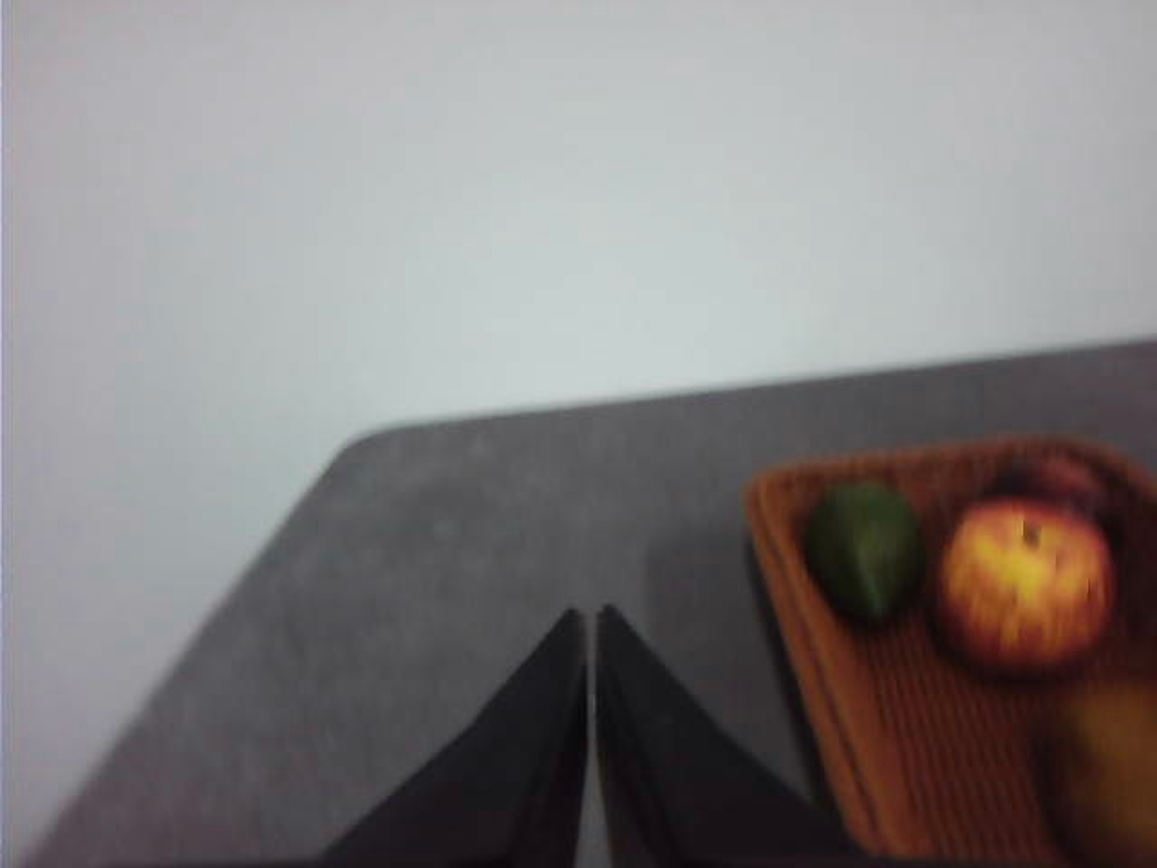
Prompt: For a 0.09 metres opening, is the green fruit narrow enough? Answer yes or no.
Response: yes

